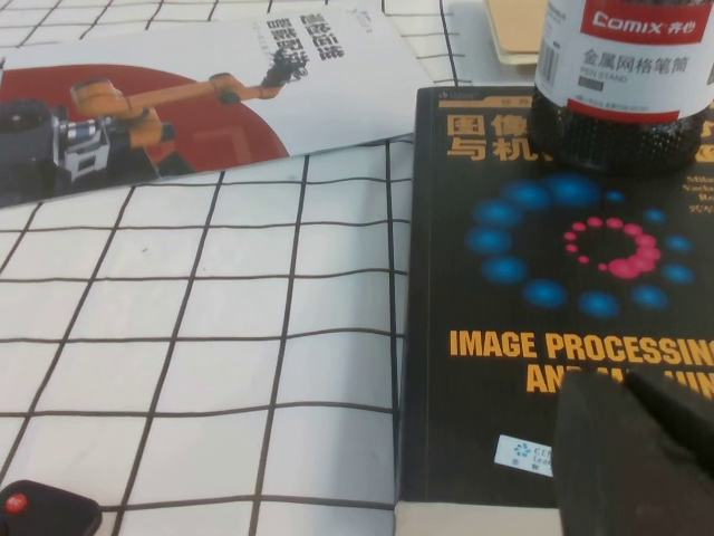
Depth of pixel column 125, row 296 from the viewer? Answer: 31.6 centimeters
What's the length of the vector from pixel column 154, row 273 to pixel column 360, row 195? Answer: 11.4 centimeters
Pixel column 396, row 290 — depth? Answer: 30.7 centimeters
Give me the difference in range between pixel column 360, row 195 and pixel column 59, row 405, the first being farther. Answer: 9.6 centimeters
